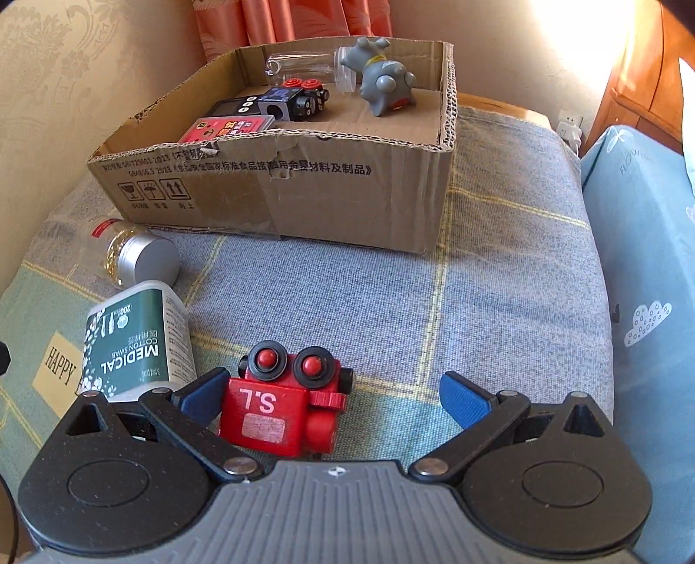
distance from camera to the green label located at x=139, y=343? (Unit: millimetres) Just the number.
130

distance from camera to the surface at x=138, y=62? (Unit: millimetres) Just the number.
324

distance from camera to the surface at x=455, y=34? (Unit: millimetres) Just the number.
657

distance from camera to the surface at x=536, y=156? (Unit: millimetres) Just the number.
244

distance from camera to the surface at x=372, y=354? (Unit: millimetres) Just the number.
163

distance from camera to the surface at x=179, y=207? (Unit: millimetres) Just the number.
198

